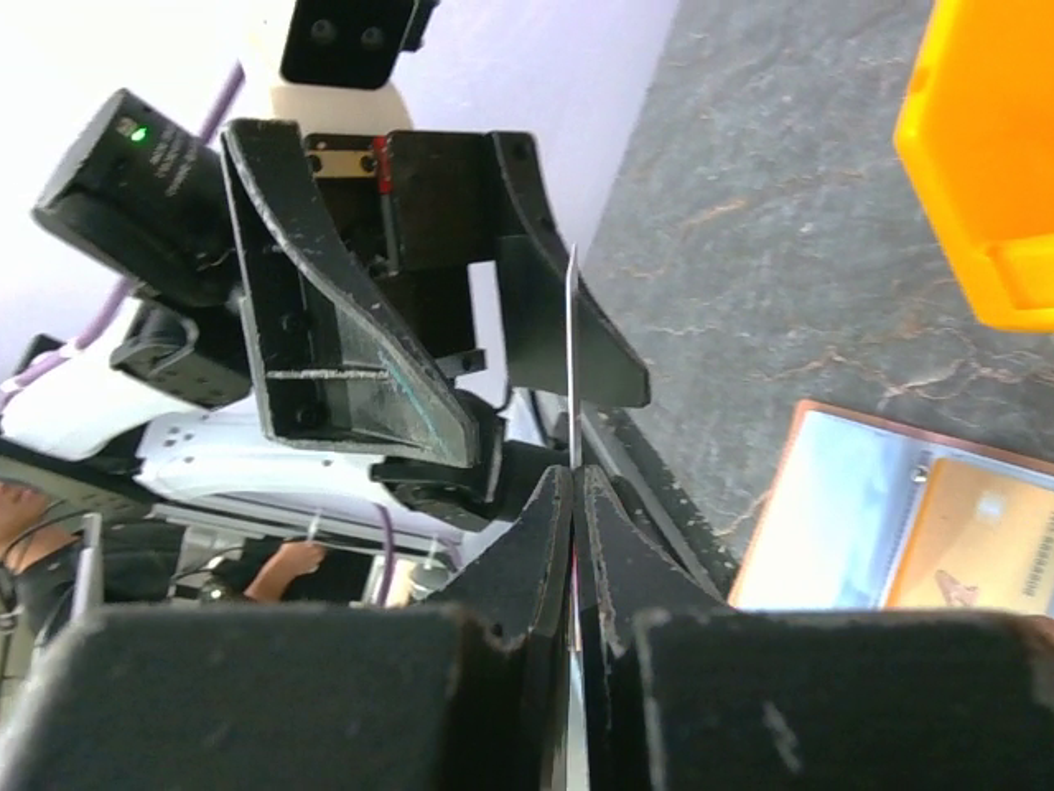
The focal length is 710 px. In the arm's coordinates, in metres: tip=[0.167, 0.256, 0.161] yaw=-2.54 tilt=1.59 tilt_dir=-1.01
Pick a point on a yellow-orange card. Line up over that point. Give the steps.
Yellow-orange card: pixel (993, 531)
Going straight down, the gripper lands at: (1048, 609)
Offset right in the image: about -0.005 m
Offset up in the image: about 0.026 m
Image right, in the arm's axes = (cos(yaw), sin(yaw)) = (cos(-2.54), sin(-2.54)) = (-0.824, -0.566)
Image up, in the arm's axes = (-sin(yaw), cos(yaw)) = (0.566, -0.824)
Move = offset right * image right + offset up * image up = -0.005 * (-0.824, -0.566) + 0.026 * (0.566, -0.824) = (0.019, -0.019) m
Goal = tip + move = (0.167, 0.256) + (0.019, -0.019) = (0.186, 0.237) m
Length of the move = sqrt(0.019^2 + (-0.019)^2) = 0.027 m
Lined up before moving (within 0.02 m)? 0.027 >= 0.02, so no
